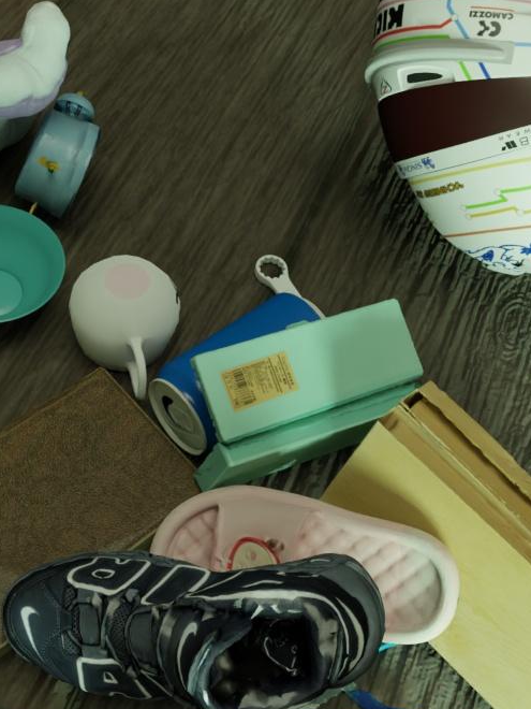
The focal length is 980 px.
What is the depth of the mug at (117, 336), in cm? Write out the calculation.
Edge pixels: (145, 259), (98, 365)
Physical size parallel to the image plane ≈ 9.5 cm
Size in pixels = √((145 - 98)² + (365 - 259)²) = 116 px
Distance = focal length × physical size / size in pixels = 980 × 9.5 / 116 = 80.3 cm
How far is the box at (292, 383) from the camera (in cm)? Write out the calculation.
Edge pixels: (213, 423), (419, 357)
Physical size parallel to the image plane ≈ 16.6 cm
Size in pixels = √((419 - 213)² + (423 - 357)²) = 216 px
Distance = focal length × physical size / size in pixels = 980 × 16.6 / 216 = 75.3 cm
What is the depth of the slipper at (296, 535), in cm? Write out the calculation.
Edge pixels: (175, 508), (454, 615)
Physical size parallel to the image plane ≈ 20.9 cm
Size in pixels = √((454 - 175)² + (615 - 508)²) = 299 px
Distance = focal length × physical size / size in pixels = 980 × 20.9 / 299 = 68.5 cm
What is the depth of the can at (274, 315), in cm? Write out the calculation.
Edge pixels: (294, 294), (173, 441)
Physical size parallel to the image plane ≈ 15.4 cm
Size in pixels = √((294 - 173)² + (441 - 294)²) = 190 px
Distance = focal length × physical size / size in pixels = 980 × 15.4 / 190 = 79.4 cm
